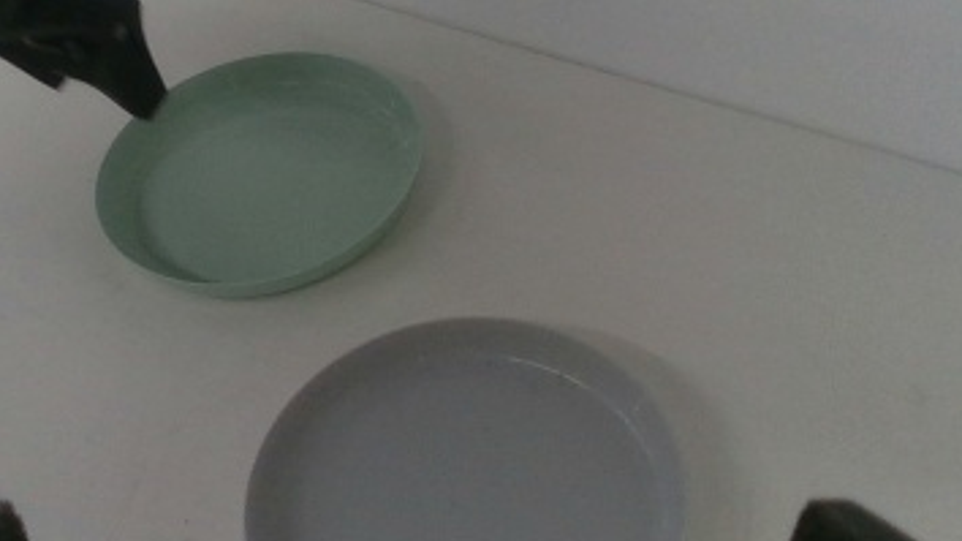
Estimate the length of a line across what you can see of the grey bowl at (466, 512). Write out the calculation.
Real size: about 18.2 cm
Edges: (245, 513), (683, 513)
Apparent size = 683 - 245 = 438 px
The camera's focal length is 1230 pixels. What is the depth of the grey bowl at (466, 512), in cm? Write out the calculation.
Depth = focal length * real size / apparent size = 1230 * 18.2 / 438 = 51.1 cm
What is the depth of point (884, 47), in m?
0.591
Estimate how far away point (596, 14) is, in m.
0.687
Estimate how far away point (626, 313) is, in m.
0.586
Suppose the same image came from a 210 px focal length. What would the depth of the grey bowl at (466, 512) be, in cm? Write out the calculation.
Depth = focal length * real size / apparent size = 210 * 18.2 / 438 = 8.7 cm
